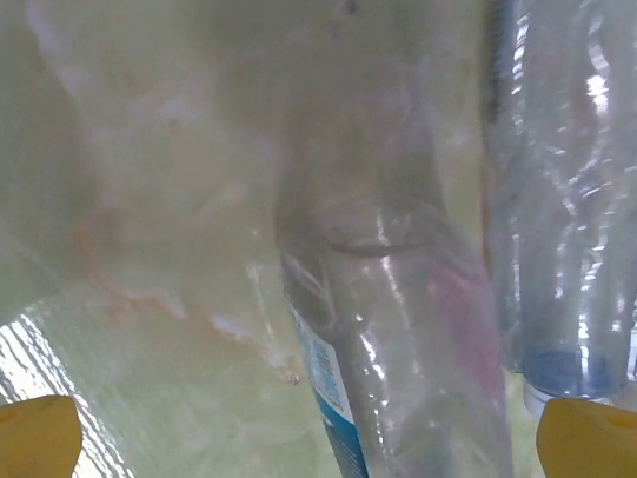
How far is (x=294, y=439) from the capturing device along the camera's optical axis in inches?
7.03

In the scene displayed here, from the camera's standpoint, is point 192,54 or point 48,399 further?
point 192,54

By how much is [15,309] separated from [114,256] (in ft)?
0.099

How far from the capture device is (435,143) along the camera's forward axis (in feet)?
0.559

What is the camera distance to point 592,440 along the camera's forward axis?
0.259 ft

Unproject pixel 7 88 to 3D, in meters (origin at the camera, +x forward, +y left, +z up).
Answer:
(0.112, 0.078, 0.037)

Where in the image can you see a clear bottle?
(397, 367)

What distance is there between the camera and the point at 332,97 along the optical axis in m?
0.149

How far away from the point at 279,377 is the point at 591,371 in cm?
12.0

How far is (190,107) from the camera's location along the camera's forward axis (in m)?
0.132

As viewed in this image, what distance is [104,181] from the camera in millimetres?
127

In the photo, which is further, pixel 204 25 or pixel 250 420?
pixel 250 420

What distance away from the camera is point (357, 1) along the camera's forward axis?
14.5 cm

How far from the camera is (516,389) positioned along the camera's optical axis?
0.227 meters

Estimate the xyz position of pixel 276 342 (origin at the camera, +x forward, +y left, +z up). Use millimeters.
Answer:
(164, 15, -37)

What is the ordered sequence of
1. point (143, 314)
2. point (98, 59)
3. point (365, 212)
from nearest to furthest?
1. point (98, 59)
2. point (143, 314)
3. point (365, 212)

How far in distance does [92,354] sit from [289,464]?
90mm

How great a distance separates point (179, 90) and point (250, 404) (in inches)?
4.30
